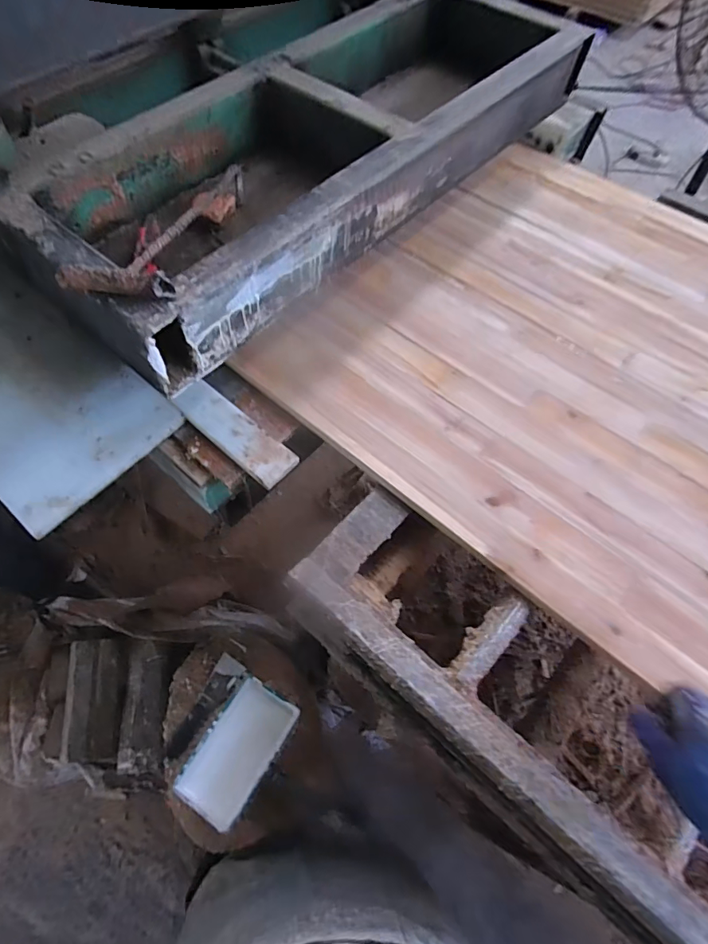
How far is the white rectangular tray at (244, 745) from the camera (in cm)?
69.7
